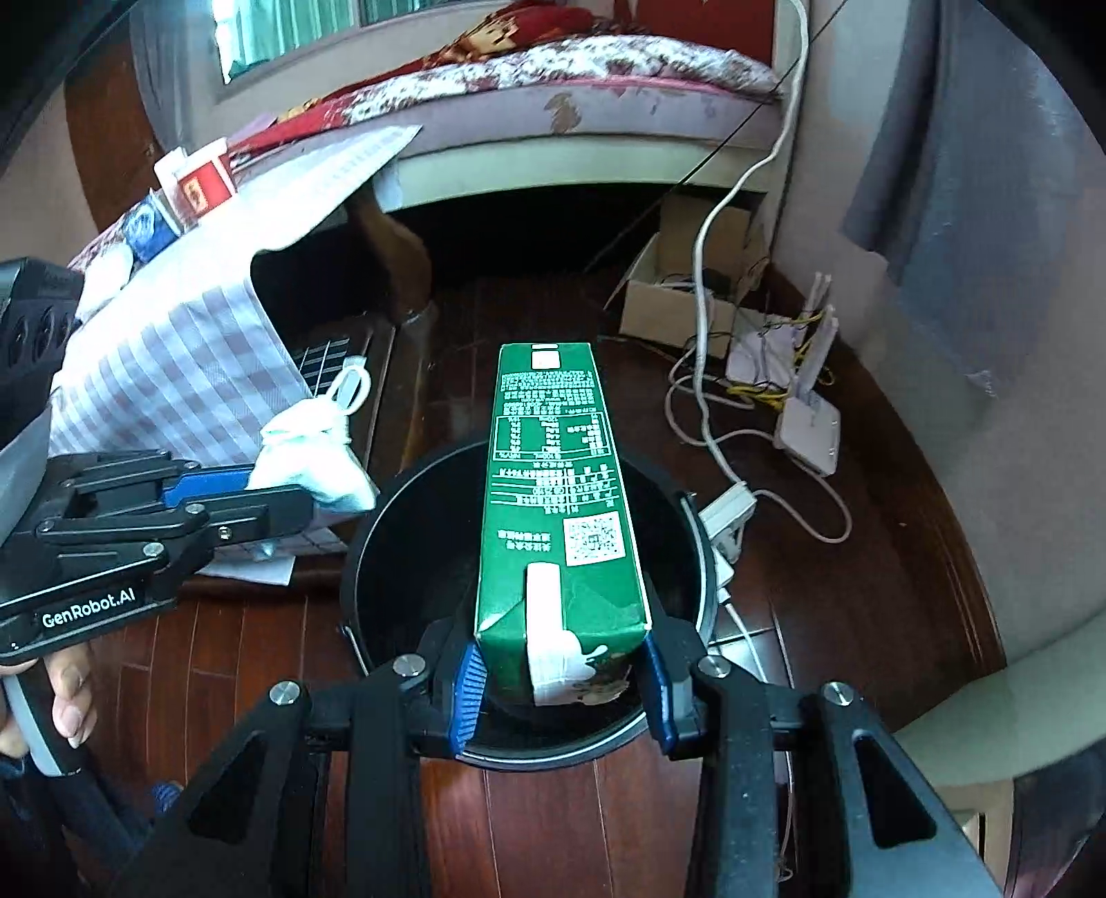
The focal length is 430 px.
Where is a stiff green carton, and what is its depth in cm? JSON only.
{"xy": [562, 609], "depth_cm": 8.7}
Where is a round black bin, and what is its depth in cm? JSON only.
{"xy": [413, 562], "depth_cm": 32.9}
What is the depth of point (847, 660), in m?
0.408
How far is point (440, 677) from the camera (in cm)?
7.4
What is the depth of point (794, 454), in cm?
56.6
